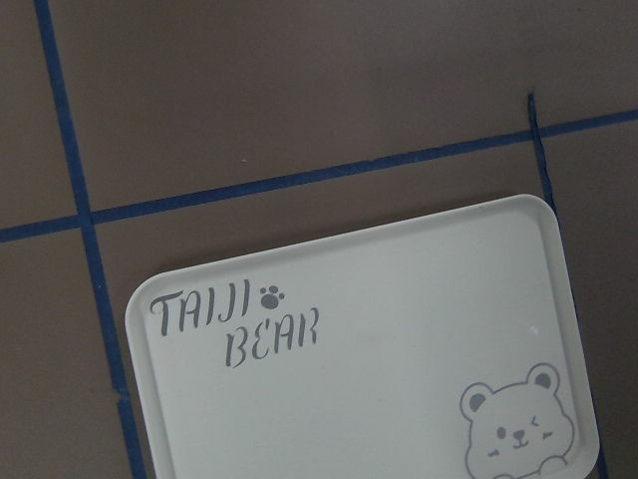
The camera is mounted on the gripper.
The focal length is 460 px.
Looking at this photo, what's the depth of the surface at (47, 312)? Report lengths in inches. Answer in JSON. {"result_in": 13.7}
Tell me how far it is between the surface at (47, 312) and the surface at (354, 379). Report lengths in inches. Answer in JSON. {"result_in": 9.7}
Is the surface at (115, 81) farther from the camera than the surface at (596, 290), or is it the other way around? Answer in JSON. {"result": "surface at (596, 290)"}
Which one is closer up, the surface at (433, 196) or the surface at (70, 327)? Answer in JSON. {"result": "surface at (70, 327)"}
Tell me the distance from the viewpoint to the surface at (354, 379). Report lengths in inches. Answer in JSON. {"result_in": 15.4}
How far away does the surface at (213, 141) sit from the point where this was shot? Report lengths in inches. Answer in JSON. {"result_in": 14.8}
